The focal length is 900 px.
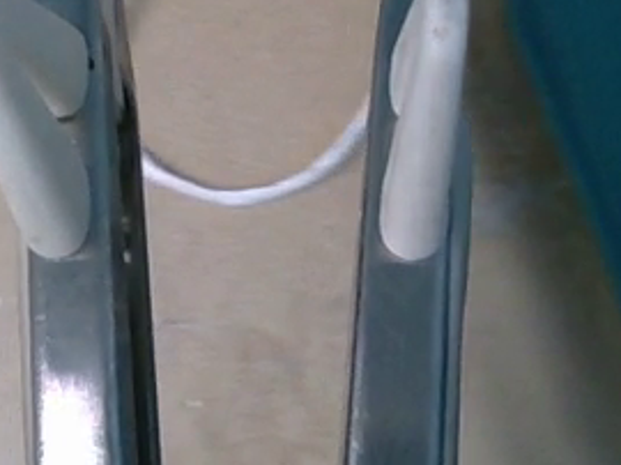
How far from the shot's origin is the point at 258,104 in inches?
8.90

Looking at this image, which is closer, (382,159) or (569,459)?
(382,159)

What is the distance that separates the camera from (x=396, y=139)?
3.05 inches

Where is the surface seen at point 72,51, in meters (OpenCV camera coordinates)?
(-0.020, -0.016, 0.076)

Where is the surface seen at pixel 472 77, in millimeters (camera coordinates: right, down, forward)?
(40, -39, 229)

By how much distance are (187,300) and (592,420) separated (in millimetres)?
101

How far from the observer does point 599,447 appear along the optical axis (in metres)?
0.221

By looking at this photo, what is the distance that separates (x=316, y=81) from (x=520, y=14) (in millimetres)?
53

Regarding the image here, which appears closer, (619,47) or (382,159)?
(382,159)

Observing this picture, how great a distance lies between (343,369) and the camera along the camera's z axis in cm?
22.0

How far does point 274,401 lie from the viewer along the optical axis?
21.8cm

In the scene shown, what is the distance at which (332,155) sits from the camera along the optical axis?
0.226 m

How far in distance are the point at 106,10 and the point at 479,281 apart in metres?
0.158

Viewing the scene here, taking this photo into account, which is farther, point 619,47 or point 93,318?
point 619,47

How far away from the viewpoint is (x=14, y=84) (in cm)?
6.9

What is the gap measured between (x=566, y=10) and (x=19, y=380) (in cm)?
16.3

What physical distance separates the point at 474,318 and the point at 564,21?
3.03 inches

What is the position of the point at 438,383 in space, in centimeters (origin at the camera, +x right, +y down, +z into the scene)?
(1.0, 1.3, 7.6)

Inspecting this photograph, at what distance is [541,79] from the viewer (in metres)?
0.226

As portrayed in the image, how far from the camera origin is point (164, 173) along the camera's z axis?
223 millimetres
